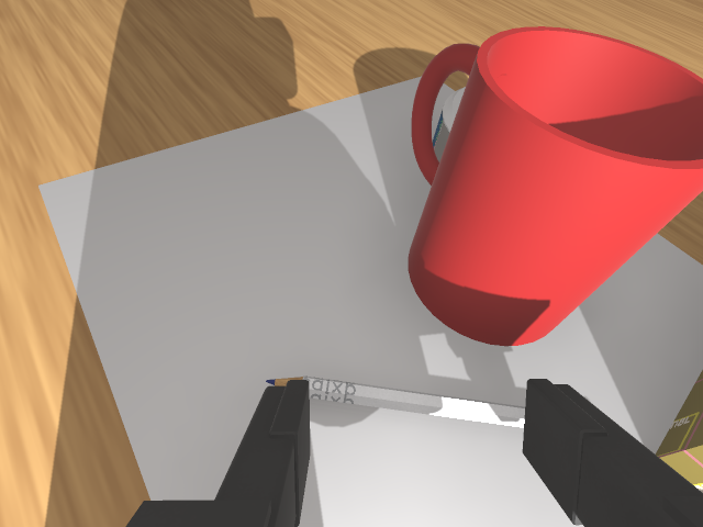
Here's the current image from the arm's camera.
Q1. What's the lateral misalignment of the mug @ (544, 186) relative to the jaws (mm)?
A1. 30 mm right.

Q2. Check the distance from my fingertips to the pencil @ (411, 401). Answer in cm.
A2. Roughly 1.4 cm.

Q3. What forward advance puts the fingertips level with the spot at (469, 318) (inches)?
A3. Roughly 1.4 in.

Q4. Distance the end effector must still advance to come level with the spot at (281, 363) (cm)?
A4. Roughly 2.7 cm.

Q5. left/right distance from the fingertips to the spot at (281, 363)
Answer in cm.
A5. 4.8 cm left.

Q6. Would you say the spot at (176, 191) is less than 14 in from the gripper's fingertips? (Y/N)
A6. Y.

